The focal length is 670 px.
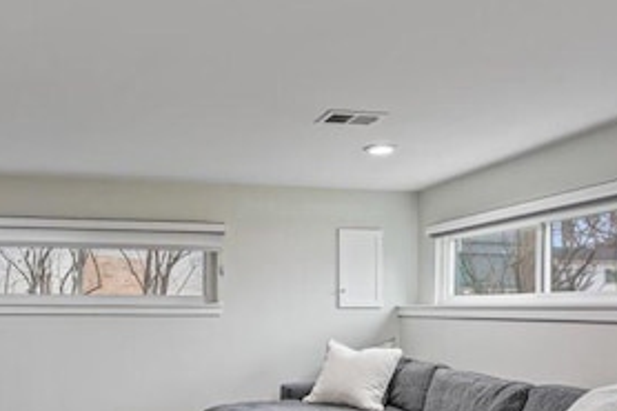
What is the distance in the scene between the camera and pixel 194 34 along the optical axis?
2.48 m

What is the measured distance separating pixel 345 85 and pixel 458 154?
1.58 meters

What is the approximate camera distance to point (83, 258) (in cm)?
489

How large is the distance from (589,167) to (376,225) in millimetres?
1950

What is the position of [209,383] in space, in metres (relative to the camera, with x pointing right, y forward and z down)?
(-0.76, 4.96, 1.36)

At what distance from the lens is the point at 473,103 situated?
3.42m

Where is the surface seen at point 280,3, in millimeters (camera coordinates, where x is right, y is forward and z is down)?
(-106, 2287, -633)

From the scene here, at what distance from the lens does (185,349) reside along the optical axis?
16.2ft

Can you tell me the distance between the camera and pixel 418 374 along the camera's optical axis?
452 centimetres

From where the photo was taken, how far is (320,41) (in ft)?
8.54

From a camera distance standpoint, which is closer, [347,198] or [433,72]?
[433,72]

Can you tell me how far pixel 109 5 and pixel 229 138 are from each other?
5.63 ft

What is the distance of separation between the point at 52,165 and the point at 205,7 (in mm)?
2555

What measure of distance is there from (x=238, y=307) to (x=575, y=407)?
109 inches

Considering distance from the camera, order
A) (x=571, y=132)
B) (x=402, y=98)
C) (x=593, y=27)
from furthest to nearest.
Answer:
1. (x=571, y=132)
2. (x=402, y=98)
3. (x=593, y=27)

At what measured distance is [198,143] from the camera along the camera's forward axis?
13.1ft

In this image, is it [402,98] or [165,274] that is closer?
[402,98]

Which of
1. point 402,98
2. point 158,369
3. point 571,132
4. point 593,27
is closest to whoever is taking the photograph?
point 593,27

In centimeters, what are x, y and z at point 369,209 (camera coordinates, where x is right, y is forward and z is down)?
(46, 565, 6)

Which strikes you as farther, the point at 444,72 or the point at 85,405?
the point at 85,405

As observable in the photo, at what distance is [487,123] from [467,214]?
143 centimetres

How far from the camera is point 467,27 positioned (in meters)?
2.56

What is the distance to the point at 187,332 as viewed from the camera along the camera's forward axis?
4960 millimetres
